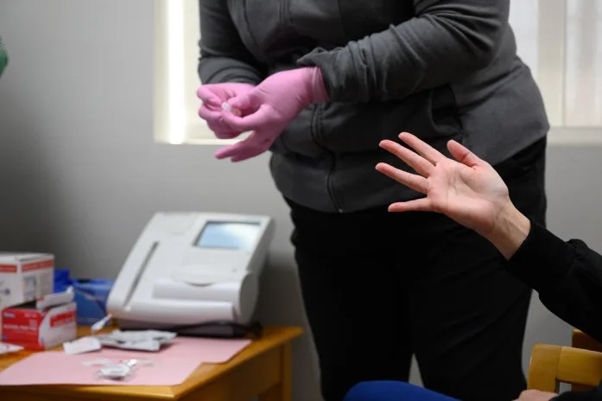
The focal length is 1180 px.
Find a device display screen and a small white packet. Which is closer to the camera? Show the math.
Device display screen: pixel (229, 235), depth: about 207.1 cm
Small white packet: pixel (136, 340), depth: about 186.7 cm
Comparison: 186.7 < 207.1
Closer to the camera: small white packet
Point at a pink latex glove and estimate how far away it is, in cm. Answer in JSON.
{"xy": [271, 110], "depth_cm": 154.5}
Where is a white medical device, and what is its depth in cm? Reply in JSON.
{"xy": [192, 271], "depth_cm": 198.1}
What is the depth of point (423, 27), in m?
1.482
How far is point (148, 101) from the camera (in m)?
2.278
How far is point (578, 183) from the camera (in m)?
1.986
